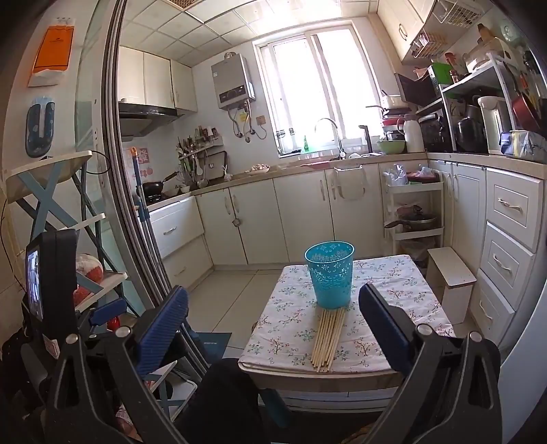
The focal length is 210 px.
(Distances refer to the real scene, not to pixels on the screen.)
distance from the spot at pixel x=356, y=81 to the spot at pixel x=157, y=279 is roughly 2.12 meters
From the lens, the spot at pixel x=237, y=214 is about 1.63 meters away.
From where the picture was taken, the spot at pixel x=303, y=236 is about 1.53 meters away.
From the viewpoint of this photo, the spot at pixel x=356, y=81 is 1.49 meters away.
